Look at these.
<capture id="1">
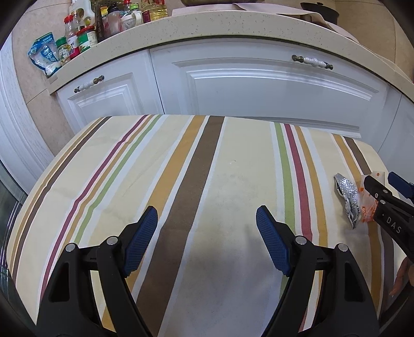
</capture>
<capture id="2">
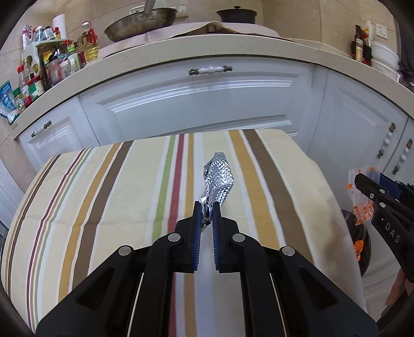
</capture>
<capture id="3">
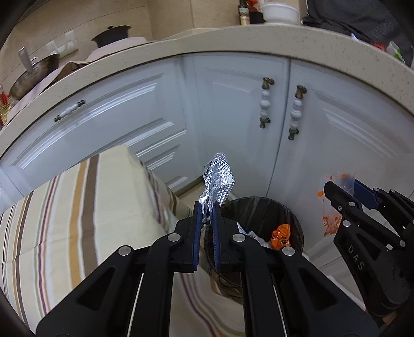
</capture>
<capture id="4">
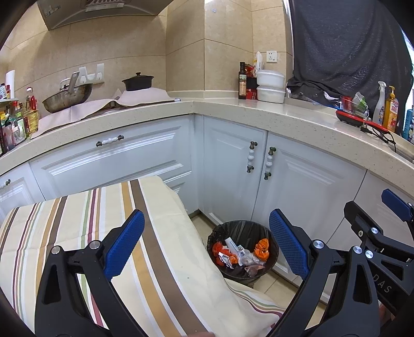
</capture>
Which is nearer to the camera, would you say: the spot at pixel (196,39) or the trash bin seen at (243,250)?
trash bin seen at (243,250)

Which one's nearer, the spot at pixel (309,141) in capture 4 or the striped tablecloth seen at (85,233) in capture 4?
striped tablecloth seen at (85,233) in capture 4

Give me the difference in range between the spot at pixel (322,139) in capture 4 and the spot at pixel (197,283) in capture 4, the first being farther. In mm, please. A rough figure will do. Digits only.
108

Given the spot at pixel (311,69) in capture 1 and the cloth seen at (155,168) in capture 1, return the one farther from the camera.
spot at pixel (311,69) in capture 1

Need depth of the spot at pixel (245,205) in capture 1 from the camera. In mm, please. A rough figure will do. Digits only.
168

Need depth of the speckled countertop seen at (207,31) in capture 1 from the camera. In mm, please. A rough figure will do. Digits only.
239

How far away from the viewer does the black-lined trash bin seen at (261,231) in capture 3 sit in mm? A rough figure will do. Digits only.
468

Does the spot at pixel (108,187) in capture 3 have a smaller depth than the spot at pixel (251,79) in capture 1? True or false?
True

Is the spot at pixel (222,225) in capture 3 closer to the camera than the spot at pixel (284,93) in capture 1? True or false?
True

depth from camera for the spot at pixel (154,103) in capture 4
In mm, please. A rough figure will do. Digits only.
631

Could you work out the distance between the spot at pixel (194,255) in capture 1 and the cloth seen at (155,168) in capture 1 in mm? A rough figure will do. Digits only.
133

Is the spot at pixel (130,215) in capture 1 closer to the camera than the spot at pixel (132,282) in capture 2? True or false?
False

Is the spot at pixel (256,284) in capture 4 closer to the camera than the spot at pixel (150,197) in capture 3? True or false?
False

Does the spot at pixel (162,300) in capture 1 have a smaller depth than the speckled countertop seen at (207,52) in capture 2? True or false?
True

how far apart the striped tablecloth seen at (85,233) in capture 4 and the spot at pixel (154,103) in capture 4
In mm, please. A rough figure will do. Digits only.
568

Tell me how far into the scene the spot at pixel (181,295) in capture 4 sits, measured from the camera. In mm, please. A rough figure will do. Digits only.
196

